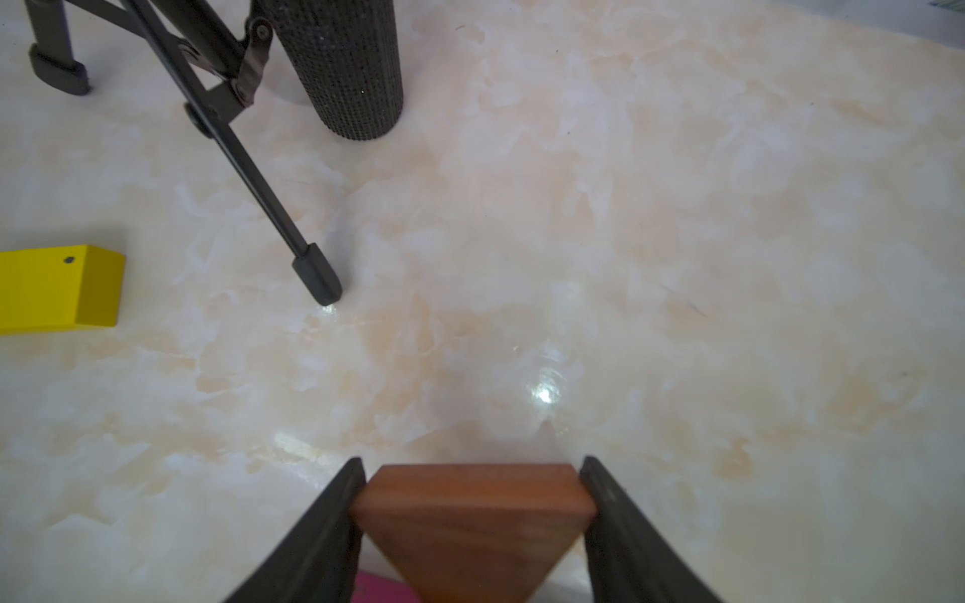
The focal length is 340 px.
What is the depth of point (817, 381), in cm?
12.9
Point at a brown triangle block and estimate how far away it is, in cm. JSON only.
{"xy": [474, 530], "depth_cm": 7.5}
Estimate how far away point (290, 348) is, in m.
0.14
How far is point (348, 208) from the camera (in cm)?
15.1
